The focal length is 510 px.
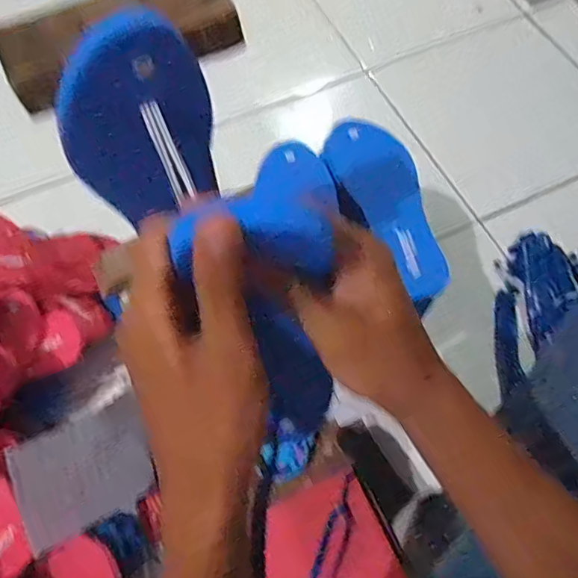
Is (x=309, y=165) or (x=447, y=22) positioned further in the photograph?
(x=447, y=22)

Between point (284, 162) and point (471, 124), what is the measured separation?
852 millimetres

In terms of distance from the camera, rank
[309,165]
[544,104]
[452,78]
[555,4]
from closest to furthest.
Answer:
[309,165] < [555,4] < [544,104] < [452,78]

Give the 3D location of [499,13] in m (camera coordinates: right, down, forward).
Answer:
(0.438, -0.575, 1.067)

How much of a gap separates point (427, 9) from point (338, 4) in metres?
0.220

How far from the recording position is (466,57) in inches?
46.63

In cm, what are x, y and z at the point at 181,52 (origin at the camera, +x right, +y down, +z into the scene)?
(-6.0, -13.1, 28.4)

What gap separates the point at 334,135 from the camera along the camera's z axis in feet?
2.020

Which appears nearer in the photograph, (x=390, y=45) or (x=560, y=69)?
(x=560, y=69)

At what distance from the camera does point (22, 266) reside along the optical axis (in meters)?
0.692

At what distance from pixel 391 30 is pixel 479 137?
338 millimetres

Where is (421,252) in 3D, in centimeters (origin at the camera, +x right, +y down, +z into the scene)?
(14.5, -4.0, 56.1)

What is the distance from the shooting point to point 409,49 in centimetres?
125.2

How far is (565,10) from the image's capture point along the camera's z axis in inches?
38.90

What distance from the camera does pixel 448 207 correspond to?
847 millimetres

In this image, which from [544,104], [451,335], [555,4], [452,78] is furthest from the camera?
[452,78]

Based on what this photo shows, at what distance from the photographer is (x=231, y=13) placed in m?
0.297

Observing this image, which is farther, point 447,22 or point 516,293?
point 447,22

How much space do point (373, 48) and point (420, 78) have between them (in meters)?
0.140

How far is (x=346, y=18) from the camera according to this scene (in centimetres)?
126.5

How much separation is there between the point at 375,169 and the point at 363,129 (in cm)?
6.0

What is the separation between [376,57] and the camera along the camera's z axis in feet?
4.253

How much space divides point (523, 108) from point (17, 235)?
1.064 metres
